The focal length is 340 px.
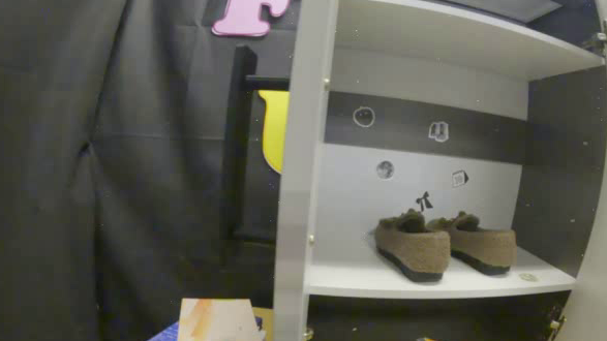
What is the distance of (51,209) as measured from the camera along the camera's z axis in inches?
29.88

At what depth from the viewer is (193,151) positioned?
98.7 cm

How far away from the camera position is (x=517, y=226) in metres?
0.667

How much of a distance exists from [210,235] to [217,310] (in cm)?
29.0

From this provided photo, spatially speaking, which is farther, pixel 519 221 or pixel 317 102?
pixel 519 221

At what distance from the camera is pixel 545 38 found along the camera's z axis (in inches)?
15.03

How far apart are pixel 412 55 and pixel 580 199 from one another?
0.492 m

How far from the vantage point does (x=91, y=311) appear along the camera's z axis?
0.873 m

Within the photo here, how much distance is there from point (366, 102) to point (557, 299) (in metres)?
0.644

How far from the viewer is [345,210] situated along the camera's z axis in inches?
28.07

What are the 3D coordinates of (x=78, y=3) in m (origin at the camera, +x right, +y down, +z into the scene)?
(-0.710, -0.601, 0.722)

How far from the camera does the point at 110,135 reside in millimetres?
967

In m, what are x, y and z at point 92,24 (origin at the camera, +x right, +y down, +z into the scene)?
(-0.696, -0.552, 0.820)

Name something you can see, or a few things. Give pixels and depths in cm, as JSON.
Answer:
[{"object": "shoe cabinet", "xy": [443, 32], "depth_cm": 46.7}]

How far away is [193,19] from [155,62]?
0.698 feet

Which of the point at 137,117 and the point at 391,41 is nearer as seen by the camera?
the point at 391,41

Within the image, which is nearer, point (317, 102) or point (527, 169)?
point (317, 102)

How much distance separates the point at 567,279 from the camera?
0.447 meters
